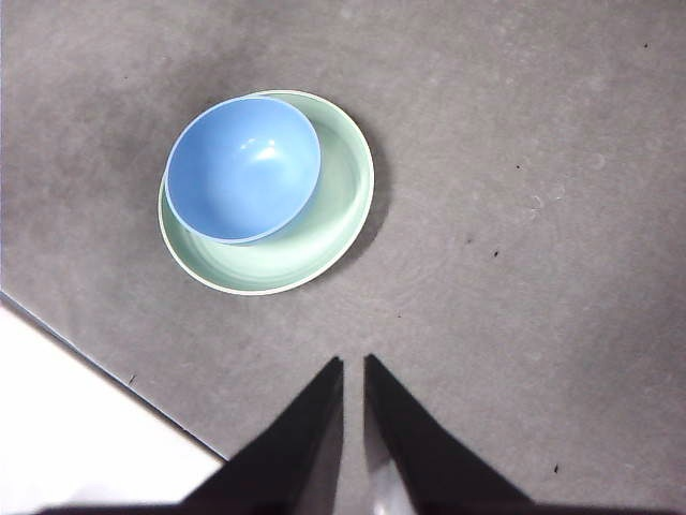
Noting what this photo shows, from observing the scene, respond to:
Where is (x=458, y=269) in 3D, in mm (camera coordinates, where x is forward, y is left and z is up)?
(406, -90, -12)

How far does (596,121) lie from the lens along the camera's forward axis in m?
0.43

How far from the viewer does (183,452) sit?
398mm

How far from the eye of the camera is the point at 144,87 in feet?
1.74

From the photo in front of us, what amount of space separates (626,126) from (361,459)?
0.36 metres

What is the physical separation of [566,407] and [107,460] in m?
0.37

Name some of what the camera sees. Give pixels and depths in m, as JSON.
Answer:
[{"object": "bowl", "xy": [243, 167], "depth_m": 0.460}]

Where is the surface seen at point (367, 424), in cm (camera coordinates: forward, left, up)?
(11.2, -0.4, -3.9)

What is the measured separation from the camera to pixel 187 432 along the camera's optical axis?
1.327ft

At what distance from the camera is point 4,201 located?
512mm

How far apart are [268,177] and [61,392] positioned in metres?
0.27

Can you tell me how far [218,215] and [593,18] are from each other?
0.40 metres

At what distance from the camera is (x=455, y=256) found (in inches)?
16.13

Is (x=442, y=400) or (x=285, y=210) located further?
(x=285, y=210)

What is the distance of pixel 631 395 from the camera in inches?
14.07

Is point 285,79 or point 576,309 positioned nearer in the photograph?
point 576,309

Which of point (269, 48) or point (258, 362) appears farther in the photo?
point (269, 48)

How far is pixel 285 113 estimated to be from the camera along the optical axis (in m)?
0.43
